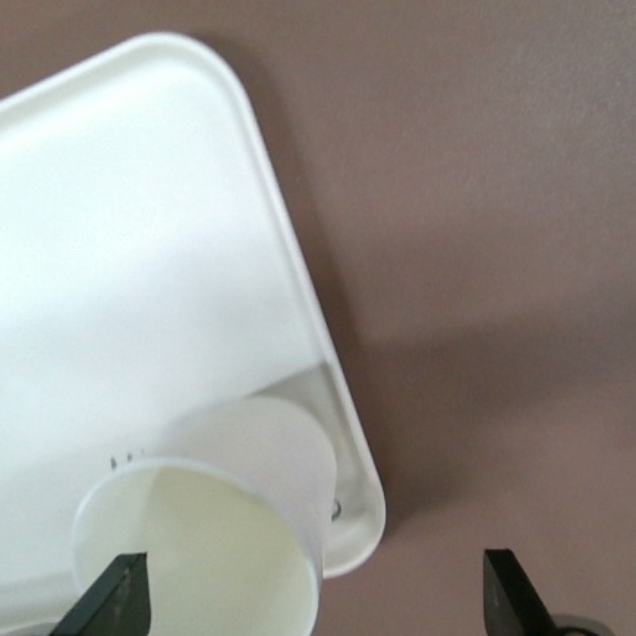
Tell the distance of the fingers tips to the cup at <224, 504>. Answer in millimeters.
Approx. 61 millimeters

